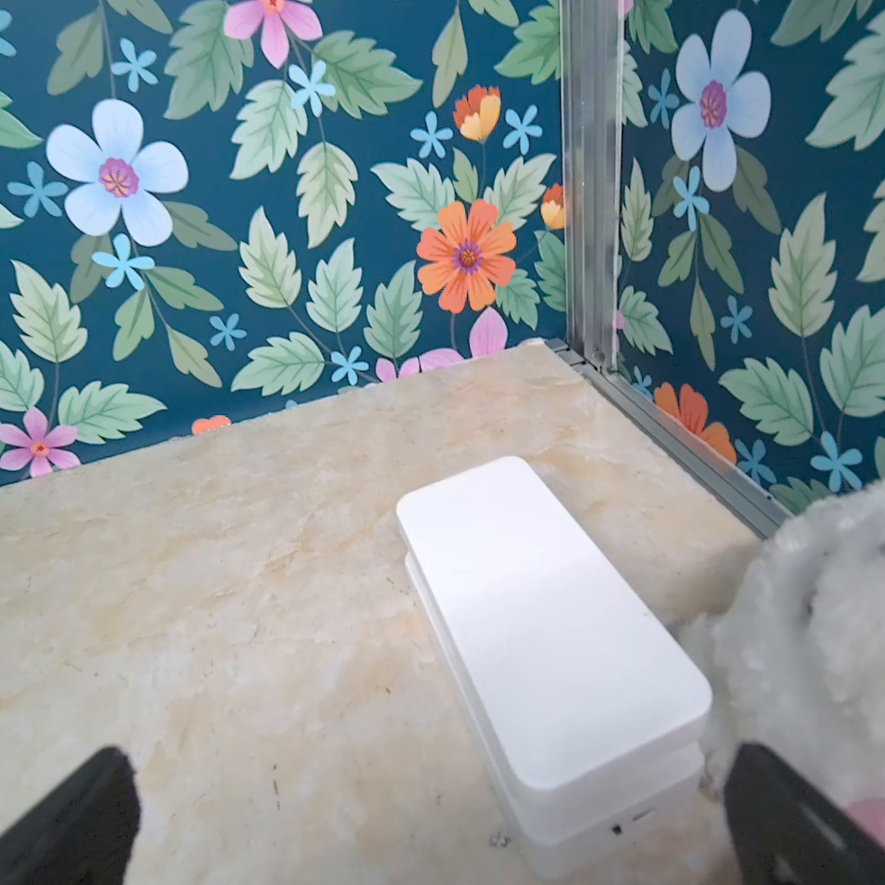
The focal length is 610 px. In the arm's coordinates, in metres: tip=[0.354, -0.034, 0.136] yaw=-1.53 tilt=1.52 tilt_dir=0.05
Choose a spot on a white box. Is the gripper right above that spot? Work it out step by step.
White box: pixel (552, 647)
Spot straight below the gripper: below the picture
Error right in the picture ≈ 0.034 m
Error up in the picture ≈ 0.092 m
Picture right, in the arm's axes = (cos(yaw), sin(yaw)) = (cos(-1.53), sin(-1.53)) = (0.041, -0.999)
Picture up, in the arm's axes = (-sin(yaw), cos(yaw)) = (0.999, 0.041)
Move = error right × picture right + error up × picture up = 0.034 × (0.041, -0.999) + 0.092 × (0.999, 0.041) = (0.093, -0.030) m
New position = tip + move = (0.354, -0.034) + (0.093, -0.030) = (0.447, -0.064) m
Distance to move = √(0.093² + (-0.030)²) = 0.098 m
Lined up (within 0.02 m)? 0.098 ≥ 0.02, so no
